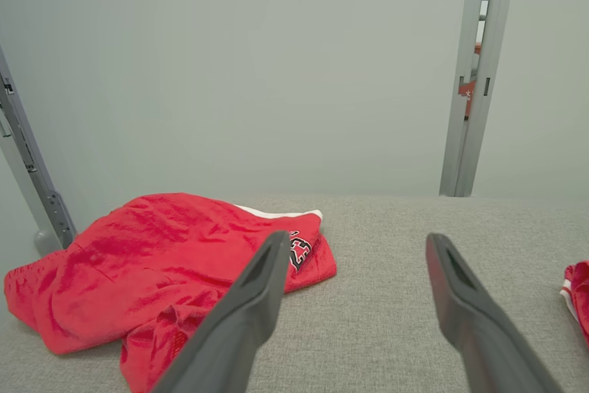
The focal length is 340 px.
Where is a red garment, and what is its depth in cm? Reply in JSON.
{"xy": [132, 286], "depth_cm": 26.1}
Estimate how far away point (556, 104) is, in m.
0.69
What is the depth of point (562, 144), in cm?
73.5
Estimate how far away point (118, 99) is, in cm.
73.6
